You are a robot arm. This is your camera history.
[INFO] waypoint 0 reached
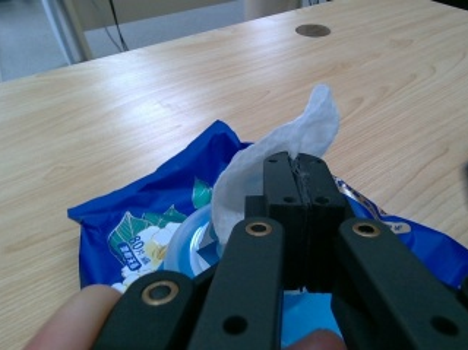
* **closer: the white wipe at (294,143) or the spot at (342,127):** The white wipe at (294,143).
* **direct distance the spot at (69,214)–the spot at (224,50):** 283 mm.
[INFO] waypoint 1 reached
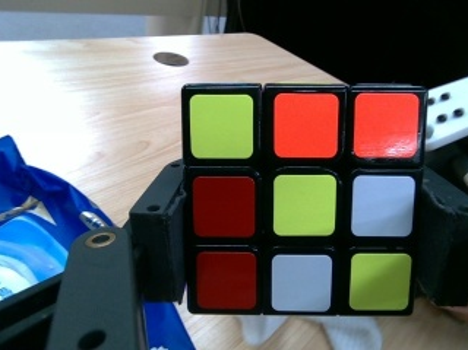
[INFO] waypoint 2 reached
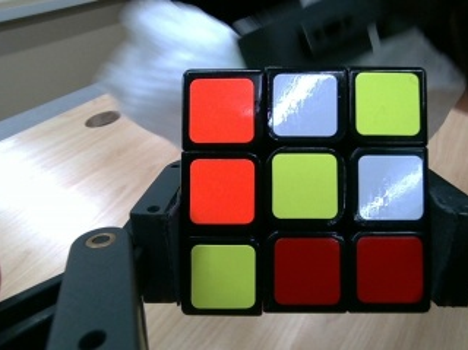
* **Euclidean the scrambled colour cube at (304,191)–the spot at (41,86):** 1690 mm.
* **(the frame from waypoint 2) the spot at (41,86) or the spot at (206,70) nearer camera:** The spot at (206,70).
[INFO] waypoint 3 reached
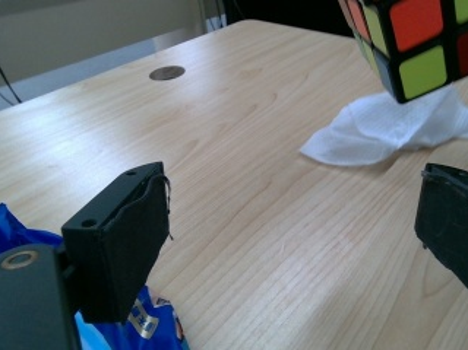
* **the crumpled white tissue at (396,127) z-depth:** 261 mm.
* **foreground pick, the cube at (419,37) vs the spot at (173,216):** The cube at (419,37).
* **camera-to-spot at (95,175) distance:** 284 mm.
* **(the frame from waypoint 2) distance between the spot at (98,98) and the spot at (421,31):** 511 mm.
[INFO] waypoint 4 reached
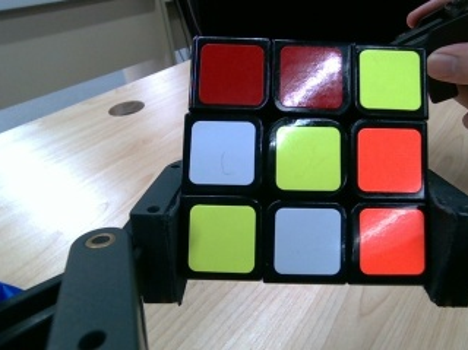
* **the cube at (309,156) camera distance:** 79 mm.
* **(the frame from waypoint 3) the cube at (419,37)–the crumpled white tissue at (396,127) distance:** 190 mm.
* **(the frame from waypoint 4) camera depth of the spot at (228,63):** 81 mm.
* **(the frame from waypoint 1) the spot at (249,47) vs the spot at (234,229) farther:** The spot at (249,47).
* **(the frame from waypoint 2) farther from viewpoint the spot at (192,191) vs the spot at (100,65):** The spot at (100,65).
